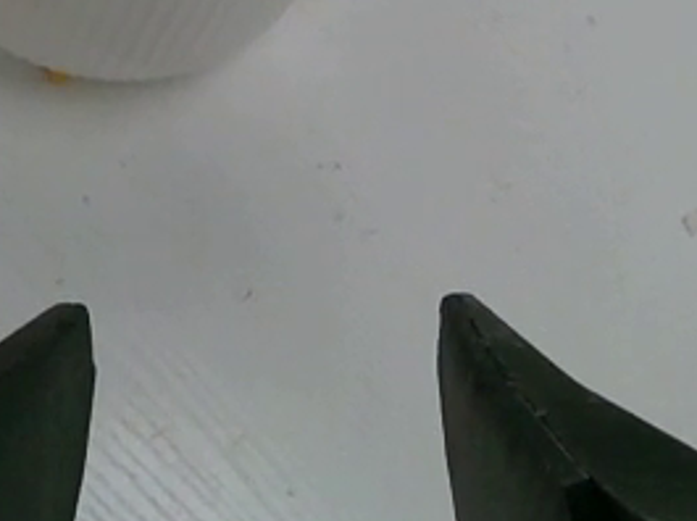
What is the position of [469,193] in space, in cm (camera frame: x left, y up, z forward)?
(-4.4, 2.5, 38.6)

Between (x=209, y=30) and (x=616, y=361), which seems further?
(x=616, y=361)

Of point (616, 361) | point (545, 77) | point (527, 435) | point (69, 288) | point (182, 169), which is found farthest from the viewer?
point (545, 77)

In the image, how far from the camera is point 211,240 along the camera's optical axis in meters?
0.338

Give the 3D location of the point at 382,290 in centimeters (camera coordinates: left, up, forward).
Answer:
(-1.1, -1.0, 35.9)

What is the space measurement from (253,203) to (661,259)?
169 millimetres

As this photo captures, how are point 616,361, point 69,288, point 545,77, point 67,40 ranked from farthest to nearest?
1. point 545,77
2. point 616,361
3. point 69,288
4. point 67,40

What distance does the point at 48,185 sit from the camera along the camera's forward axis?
1.051 ft

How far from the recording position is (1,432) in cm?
10.4

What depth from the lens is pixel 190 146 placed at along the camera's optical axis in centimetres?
34.5

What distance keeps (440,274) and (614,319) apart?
0.242 feet

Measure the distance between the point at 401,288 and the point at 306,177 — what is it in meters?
0.050

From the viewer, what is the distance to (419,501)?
0.343m

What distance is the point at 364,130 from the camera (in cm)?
37.5

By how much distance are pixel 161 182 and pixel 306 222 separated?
0.051 m

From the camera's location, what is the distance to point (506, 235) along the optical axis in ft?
1.269

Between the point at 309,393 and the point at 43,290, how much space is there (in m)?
0.090

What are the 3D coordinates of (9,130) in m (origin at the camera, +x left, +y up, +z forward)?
(0.107, 0.041, 0.320)

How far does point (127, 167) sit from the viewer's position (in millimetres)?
333

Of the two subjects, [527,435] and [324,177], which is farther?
[324,177]

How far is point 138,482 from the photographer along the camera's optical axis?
30.8 cm

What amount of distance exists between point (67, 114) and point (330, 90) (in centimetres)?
9.6

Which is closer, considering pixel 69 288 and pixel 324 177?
pixel 69 288
